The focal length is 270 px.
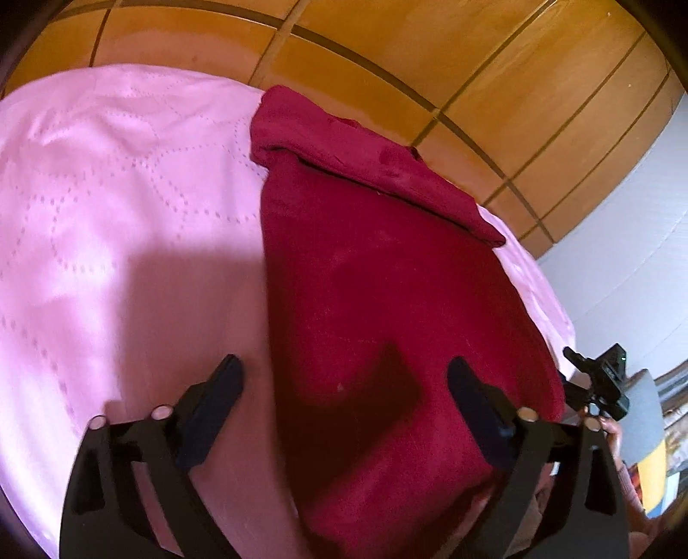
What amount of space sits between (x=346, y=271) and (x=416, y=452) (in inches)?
4.91

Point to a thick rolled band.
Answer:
(366, 159)

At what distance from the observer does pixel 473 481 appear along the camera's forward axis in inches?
4.79

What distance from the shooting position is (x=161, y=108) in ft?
0.599

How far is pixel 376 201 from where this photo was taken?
0.918ft

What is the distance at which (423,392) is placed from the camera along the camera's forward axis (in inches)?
6.02

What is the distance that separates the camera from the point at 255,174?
0.198 metres

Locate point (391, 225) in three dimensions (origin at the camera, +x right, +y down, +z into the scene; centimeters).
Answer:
(5.1, -6.4, 26.2)

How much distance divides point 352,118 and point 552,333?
69.1cm

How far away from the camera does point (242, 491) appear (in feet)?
0.253

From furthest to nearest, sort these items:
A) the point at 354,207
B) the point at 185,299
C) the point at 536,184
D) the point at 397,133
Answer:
1. the point at 536,184
2. the point at 397,133
3. the point at 354,207
4. the point at 185,299

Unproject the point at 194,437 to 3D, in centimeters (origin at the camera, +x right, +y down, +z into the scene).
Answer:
(-4.6, 4.6, 6.4)

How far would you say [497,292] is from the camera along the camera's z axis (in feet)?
1.082

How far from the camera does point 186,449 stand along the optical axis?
2.28 inches

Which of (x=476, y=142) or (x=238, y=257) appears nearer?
(x=238, y=257)

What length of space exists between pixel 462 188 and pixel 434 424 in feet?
2.541

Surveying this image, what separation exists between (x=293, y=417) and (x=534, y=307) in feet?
2.026
